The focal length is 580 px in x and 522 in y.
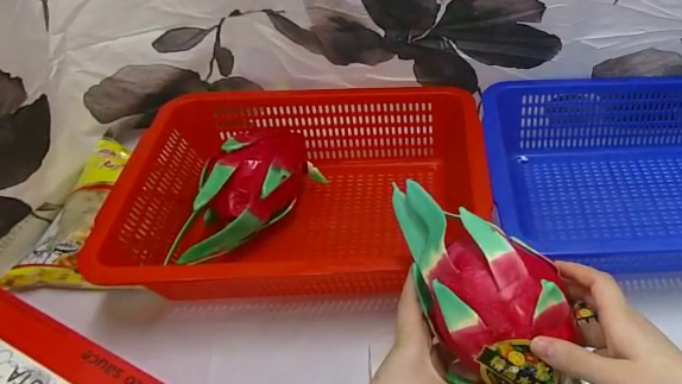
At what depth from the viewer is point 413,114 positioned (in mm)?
678

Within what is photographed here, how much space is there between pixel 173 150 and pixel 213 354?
0.239 meters

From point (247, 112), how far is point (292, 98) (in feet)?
0.193

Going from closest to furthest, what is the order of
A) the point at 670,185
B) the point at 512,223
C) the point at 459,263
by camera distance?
the point at 459,263
the point at 512,223
the point at 670,185

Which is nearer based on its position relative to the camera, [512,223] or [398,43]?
[512,223]

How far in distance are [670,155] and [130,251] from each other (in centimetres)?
60.5

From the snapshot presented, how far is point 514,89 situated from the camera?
0.648 m

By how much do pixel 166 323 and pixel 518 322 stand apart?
1.228 ft

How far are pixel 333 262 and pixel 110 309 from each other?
214mm

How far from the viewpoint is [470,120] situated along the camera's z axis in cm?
60.2

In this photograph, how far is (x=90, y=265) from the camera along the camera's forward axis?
1.806 ft

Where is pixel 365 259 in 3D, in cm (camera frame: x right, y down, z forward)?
(2.7, 7.6, 61.7)

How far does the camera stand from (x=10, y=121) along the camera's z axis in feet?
2.037

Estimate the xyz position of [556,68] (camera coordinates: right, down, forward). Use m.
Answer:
(0.246, -0.156, 0.624)

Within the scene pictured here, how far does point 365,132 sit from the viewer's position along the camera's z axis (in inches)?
27.47

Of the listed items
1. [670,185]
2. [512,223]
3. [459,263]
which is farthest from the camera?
[670,185]

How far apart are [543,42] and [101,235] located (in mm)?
476

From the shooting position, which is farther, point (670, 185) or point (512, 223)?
point (670, 185)

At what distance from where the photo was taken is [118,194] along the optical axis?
0.597 metres

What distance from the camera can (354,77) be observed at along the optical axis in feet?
2.372

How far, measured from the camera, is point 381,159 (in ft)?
2.333

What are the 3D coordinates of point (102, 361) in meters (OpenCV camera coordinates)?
(-0.193, 0.153, 0.563)
